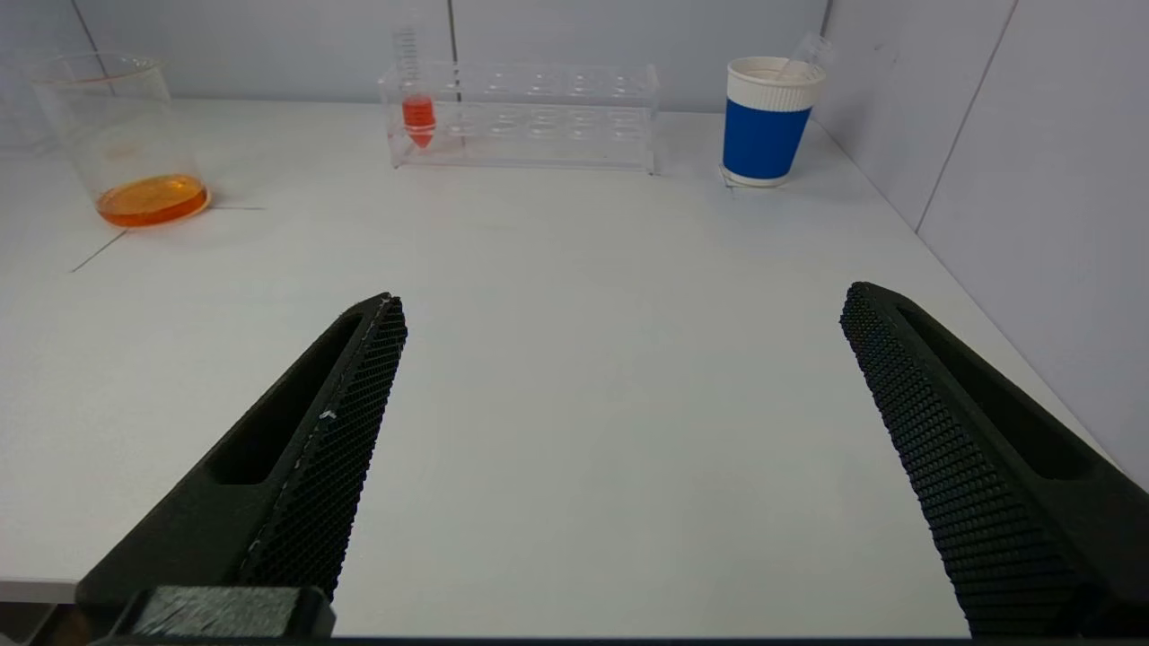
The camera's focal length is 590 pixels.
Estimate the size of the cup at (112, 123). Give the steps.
True span: about 14.3 cm
Endpoints: (85, 53), (153, 224)
Span in the image = sqrt((153 - 85)^2 + (224 - 53)^2) = 184 px
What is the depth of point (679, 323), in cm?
35.4
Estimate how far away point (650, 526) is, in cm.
24.4
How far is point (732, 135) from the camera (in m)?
0.490
